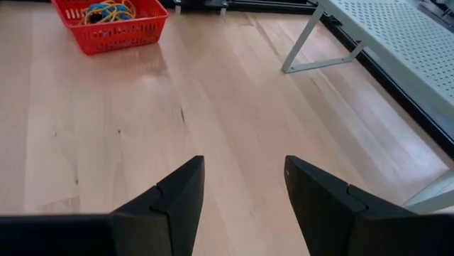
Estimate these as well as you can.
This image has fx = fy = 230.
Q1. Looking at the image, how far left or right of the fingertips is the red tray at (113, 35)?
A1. 18.4 centimetres left.

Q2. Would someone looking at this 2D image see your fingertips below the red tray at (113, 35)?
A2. Yes.

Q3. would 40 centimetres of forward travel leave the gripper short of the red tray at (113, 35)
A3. No.

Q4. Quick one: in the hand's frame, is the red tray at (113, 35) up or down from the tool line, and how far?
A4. 6.4 centimetres up.

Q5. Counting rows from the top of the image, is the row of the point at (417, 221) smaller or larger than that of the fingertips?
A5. Larger.

